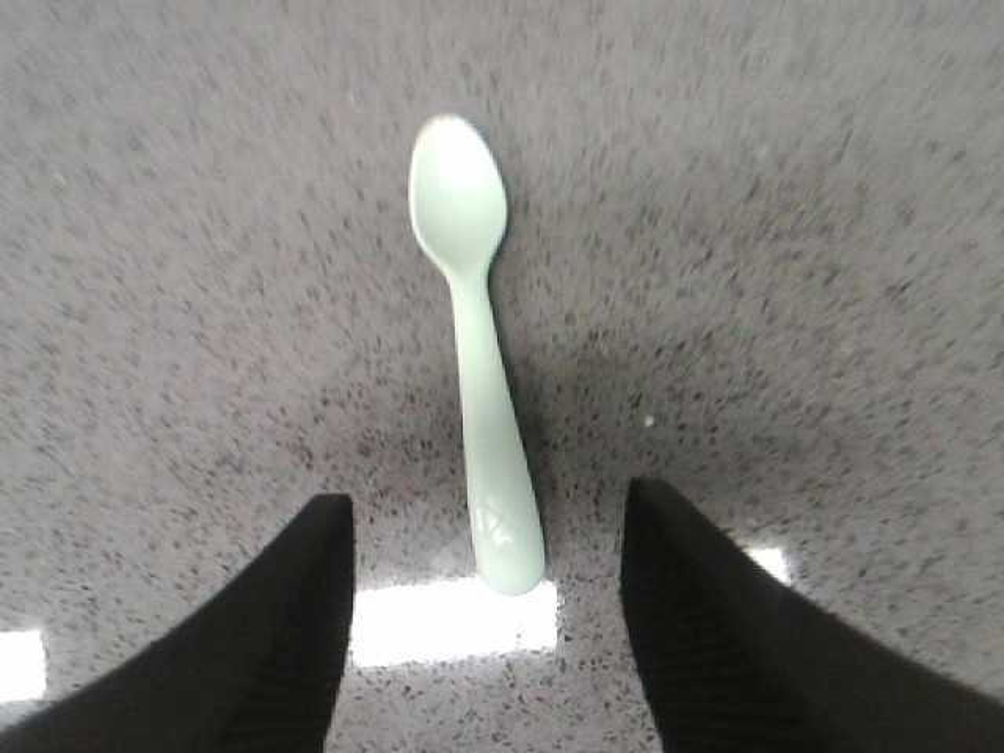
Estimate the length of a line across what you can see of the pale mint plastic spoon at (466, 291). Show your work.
Actual size ≈ 15.8 cm
Endpoints: (448, 114), (499, 590)
Size in the image = √((499 - 448)² + (590 - 114)²) = 479 px
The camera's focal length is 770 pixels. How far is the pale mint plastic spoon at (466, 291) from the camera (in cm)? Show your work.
Distance = focal length · actual size / size in the image = 770 · 15.8 / 479 = 25.4 cm
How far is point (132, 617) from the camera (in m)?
0.27
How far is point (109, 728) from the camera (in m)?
0.06
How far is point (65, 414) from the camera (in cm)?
28.3
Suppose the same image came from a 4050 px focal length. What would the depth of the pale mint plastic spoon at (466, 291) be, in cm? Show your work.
Distance = focal length · actual size / size in the image = 4050 · 15.8 / 479 = 133.6 cm
